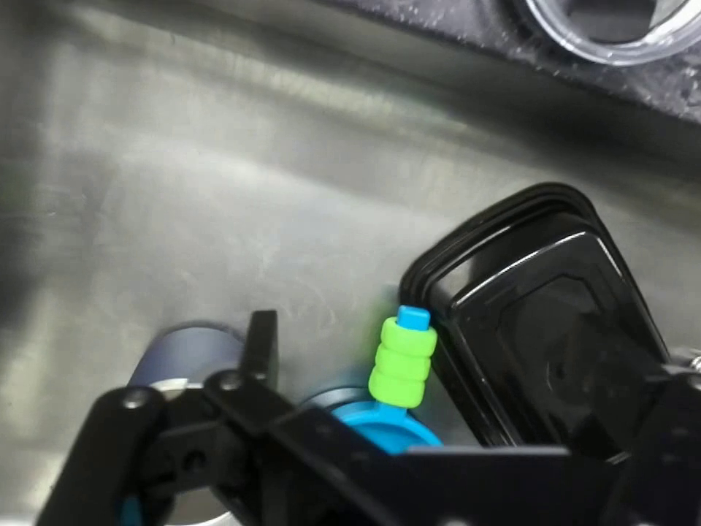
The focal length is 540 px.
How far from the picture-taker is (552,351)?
347 mm

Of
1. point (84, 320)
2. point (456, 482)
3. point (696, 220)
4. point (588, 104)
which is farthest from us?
point (696, 220)

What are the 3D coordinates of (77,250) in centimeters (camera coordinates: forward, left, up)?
(34.2, 17.8, 0.8)

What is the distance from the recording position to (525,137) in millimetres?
348

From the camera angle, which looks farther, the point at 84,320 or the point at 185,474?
the point at 84,320

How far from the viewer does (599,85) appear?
0.220 meters

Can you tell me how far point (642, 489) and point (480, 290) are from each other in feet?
0.847

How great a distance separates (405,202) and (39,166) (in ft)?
0.764

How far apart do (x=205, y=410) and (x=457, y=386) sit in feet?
0.907

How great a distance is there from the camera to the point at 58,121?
0.320 meters

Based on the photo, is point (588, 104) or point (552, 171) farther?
point (552, 171)

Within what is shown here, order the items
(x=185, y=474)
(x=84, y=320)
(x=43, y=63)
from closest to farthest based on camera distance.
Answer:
(x=185, y=474), (x=43, y=63), (x=84, y=320)

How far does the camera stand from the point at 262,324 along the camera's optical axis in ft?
0.478

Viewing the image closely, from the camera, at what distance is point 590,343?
151 mm

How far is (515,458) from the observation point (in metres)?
0.096

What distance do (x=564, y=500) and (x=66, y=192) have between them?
337 mm

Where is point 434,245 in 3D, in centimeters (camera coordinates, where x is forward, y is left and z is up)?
(37.0, -5.7, 1.2)

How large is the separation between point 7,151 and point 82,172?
4.2 centimetres

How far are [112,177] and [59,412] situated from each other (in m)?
0.170

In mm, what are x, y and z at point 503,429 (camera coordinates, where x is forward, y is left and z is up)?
(356, -100, -109)

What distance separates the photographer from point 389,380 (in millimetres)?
346

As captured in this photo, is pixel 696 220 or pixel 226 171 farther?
pixel 696 220

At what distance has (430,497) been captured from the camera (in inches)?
2.94
